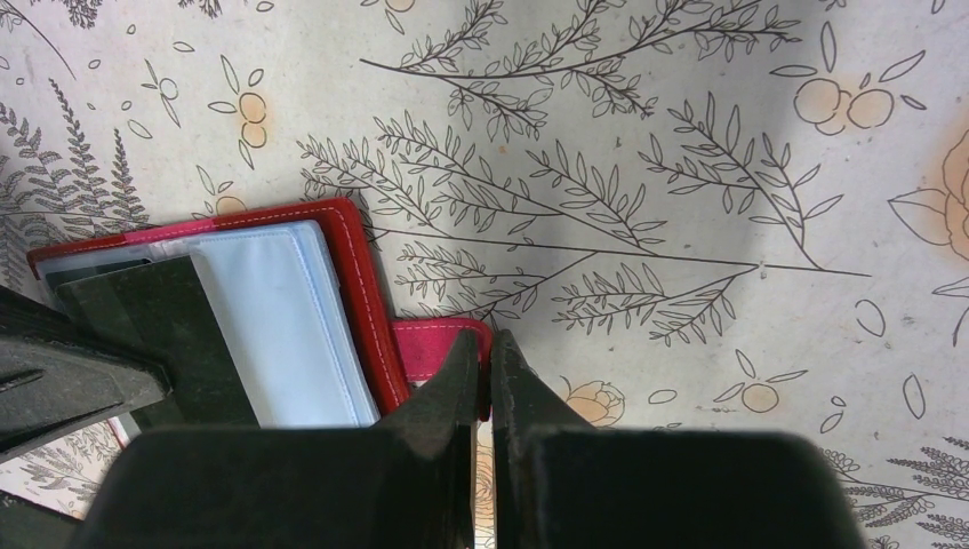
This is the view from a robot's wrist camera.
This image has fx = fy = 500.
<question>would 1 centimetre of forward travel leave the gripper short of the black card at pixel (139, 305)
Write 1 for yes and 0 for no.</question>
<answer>1</answer>
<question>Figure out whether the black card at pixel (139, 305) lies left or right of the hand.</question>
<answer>left</answer>
